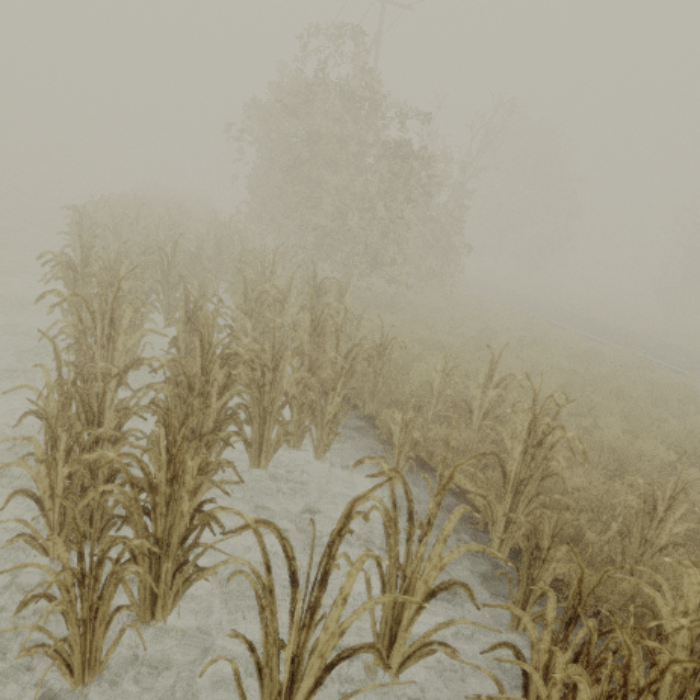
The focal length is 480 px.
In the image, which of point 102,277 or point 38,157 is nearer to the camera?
point 102,277

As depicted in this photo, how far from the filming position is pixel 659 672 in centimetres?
164

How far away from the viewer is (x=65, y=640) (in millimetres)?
2548

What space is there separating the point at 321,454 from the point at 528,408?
97.4 inches

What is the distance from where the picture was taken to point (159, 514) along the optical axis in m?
3.22

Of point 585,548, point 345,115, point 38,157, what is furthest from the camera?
point 38,157

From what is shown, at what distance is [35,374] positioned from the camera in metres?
7.10

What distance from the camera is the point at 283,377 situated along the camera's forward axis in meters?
4.98

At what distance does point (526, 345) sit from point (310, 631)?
11.8 metres

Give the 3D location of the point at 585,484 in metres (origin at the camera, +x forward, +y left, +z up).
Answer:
(6.00, -3.00, -1.71)

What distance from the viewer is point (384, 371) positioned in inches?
294

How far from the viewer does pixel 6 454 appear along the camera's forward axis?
513 centimetres

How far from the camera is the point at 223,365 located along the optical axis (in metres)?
4.62

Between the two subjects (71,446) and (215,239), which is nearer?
(71,446)

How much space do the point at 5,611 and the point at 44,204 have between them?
29828 mm

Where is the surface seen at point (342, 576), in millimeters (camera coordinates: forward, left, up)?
(4272, 62, -2052)

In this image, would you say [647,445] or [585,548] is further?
[647,445]

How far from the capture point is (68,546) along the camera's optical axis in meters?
3.49

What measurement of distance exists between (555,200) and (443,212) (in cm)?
2661

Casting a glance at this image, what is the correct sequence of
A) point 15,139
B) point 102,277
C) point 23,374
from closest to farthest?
point 23,374, point 102,277, point 15,139

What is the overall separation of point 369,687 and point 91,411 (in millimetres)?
2686
